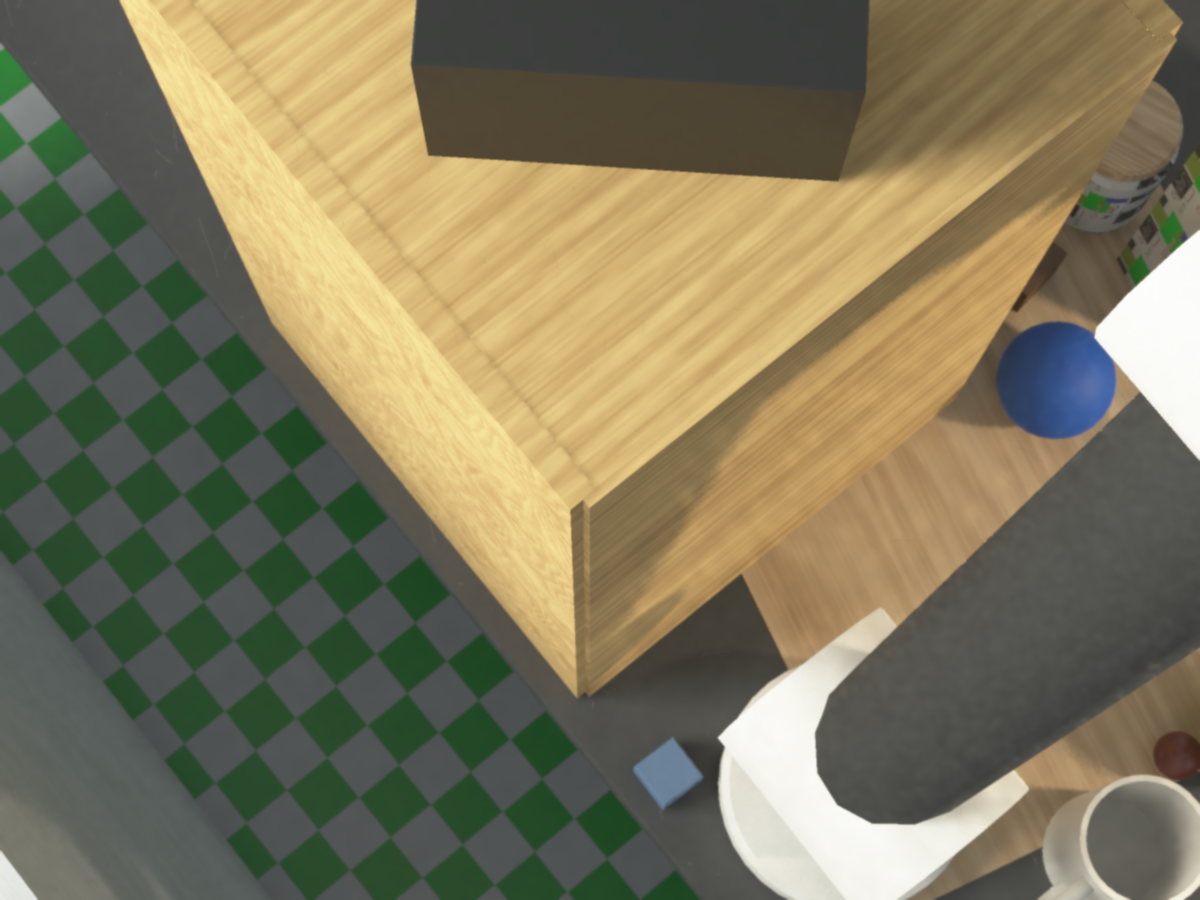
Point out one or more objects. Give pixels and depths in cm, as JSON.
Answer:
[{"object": "ball", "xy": [1055, 380], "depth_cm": 132.0}]

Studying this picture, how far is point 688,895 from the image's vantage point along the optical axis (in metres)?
2.056

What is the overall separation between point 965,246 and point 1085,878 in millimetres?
449

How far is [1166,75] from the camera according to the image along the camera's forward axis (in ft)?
4.689

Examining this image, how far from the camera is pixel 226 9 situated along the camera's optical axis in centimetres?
86.1

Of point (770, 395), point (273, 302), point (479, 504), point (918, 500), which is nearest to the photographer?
point (770, 395)

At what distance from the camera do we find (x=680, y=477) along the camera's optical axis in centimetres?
90.7

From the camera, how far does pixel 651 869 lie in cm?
206.1

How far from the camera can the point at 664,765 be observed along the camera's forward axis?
131.1 cm

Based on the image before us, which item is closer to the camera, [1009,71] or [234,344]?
[1009,71]

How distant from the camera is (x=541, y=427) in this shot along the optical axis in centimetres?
82.7

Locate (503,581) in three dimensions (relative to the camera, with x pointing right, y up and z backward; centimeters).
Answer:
(-5.0, -6.8, -124.0)

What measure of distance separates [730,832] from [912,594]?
172mm

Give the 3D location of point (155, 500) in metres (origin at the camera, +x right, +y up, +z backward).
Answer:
(-0.394, -0.045, -2.130)

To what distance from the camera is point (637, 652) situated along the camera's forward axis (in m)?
1.329

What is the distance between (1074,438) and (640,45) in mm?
678

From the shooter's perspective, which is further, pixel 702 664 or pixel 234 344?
pixel 234 344

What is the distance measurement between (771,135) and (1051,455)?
0.615m
